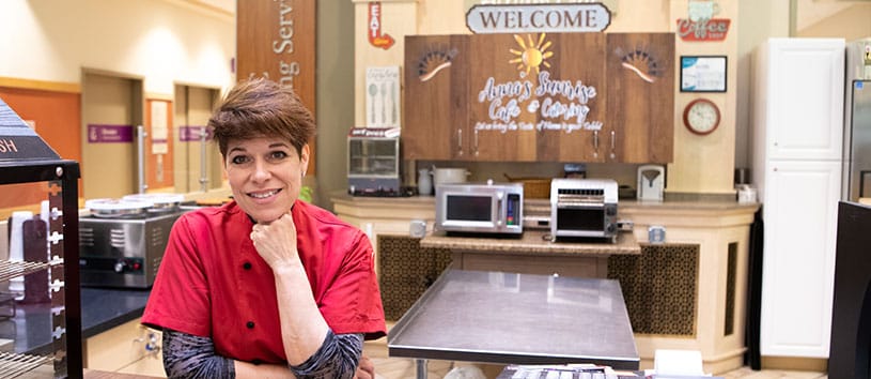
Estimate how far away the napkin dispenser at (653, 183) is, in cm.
540.2
